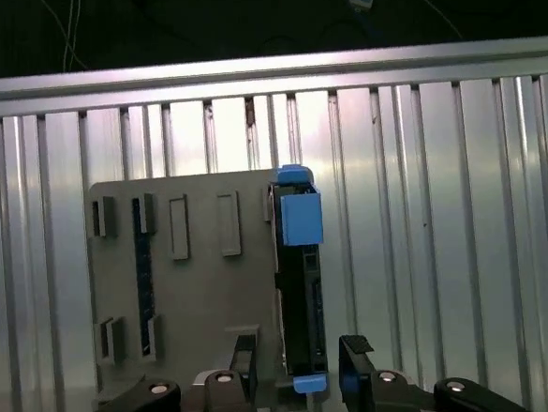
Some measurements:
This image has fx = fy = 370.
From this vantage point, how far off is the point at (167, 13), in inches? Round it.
Estimated at 48 inches.
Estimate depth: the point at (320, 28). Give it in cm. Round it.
Close to 121 centimeters.
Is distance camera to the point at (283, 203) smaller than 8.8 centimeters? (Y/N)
N
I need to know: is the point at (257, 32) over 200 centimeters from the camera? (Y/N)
N
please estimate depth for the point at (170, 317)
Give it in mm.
The camera is 338 millimeters from the point at (170, 317).
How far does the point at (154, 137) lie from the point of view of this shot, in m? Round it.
Roughly 0.35 meters.
